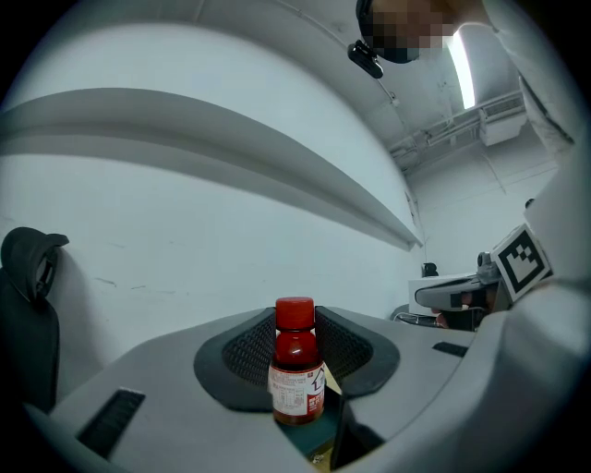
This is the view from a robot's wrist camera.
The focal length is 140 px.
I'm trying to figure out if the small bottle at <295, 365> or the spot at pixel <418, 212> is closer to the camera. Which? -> small bottle at <295, 365>
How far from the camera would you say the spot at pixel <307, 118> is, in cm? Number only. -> 50.6
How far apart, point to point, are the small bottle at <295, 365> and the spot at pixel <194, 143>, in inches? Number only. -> 24.7
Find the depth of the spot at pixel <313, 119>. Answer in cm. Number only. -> 54.2
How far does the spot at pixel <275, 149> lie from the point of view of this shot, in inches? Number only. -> 18.1
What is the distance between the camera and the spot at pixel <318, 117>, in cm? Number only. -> 58.1
